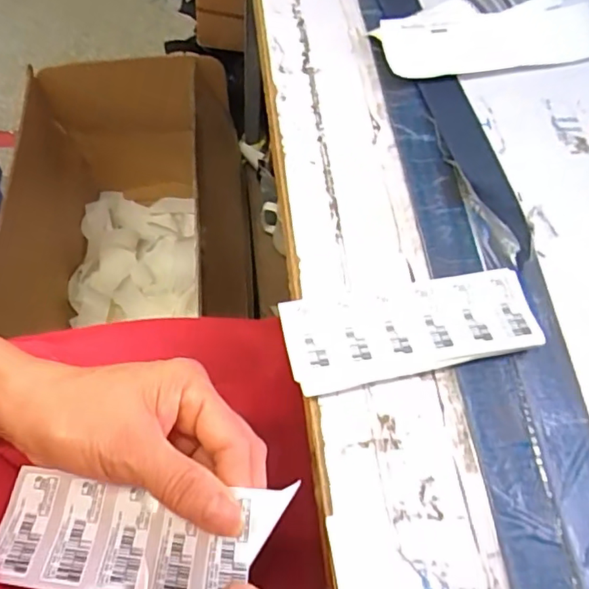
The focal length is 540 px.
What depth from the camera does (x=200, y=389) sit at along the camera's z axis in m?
0.260

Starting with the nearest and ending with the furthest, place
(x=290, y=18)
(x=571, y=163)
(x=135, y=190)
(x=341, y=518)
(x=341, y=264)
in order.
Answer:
(x=341, y=518)
(x=341, y=264)
(x=571, y=163)
(x=290, y=18)
(x=135, y=190)

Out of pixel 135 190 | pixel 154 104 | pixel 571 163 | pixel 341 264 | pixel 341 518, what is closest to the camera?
pixel 341 518

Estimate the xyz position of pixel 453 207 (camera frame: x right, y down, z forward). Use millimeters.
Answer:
(114, -63, 390)

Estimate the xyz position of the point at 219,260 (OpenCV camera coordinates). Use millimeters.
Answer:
(-170, -78, 1225)

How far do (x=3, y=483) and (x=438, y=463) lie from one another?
0.785 feet

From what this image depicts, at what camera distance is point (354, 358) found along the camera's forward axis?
1.059 feet

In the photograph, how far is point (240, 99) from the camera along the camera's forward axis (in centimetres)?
103.0

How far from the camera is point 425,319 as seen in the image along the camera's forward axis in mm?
338

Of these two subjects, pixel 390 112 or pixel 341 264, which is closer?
pixel 341 264

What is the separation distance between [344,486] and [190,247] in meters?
0.891

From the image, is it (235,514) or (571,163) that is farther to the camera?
(571,163)

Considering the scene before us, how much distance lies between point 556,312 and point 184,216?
3.108 feet

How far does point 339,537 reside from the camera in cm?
29.1

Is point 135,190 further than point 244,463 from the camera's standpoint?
Yes

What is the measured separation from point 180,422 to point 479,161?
297 mm

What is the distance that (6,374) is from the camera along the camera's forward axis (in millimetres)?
252

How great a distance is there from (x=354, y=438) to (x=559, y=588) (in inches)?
5.03

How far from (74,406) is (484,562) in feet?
0.742

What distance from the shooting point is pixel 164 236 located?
115.3cm

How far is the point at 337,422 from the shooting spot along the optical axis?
31.9cm

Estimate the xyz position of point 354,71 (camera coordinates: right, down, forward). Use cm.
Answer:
(5.0, -18.6, 44.7)

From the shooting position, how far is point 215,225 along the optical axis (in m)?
1.191
